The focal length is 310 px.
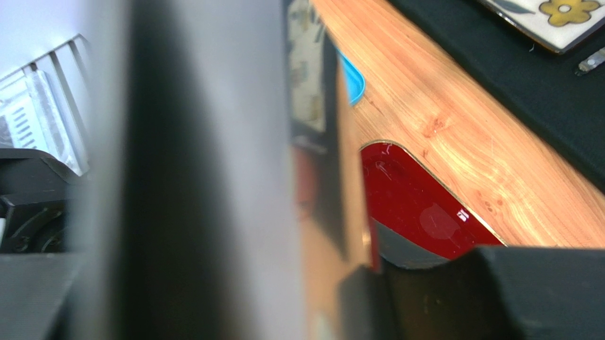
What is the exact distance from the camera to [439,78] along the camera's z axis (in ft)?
1.061

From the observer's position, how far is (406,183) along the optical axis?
0.955 feet

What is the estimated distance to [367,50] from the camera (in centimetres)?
34.8

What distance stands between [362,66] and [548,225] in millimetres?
235

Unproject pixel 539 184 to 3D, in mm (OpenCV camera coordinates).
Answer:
(219, 14, 275)

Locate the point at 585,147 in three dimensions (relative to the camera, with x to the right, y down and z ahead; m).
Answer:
(0.255, -0.019, 0.268)

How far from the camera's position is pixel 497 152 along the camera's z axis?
0.290 metres

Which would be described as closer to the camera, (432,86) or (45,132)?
(432,86)

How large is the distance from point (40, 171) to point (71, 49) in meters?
0.304

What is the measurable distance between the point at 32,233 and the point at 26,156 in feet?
0.203

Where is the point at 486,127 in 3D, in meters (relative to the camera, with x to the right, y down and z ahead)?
(0.186, -0.041, 0.299)

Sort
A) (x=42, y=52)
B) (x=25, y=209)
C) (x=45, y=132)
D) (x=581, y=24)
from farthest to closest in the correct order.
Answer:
(x=42, y=52) → (x=45, y=132) → (x=581, y=24) → (x=25, y=209)

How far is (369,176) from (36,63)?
1.551ft

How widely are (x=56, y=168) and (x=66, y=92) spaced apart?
240 mm

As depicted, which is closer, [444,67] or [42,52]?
[444,67]

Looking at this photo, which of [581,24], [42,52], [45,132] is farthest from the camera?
[42,52]

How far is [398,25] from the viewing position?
35.2cm

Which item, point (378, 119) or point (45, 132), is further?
point (45, 132)

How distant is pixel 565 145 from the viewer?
27.2 centimetres

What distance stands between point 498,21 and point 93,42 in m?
0.509

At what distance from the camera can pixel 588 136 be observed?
0.890 feet

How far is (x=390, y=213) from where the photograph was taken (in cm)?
28.5

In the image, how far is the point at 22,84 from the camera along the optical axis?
1.338ft
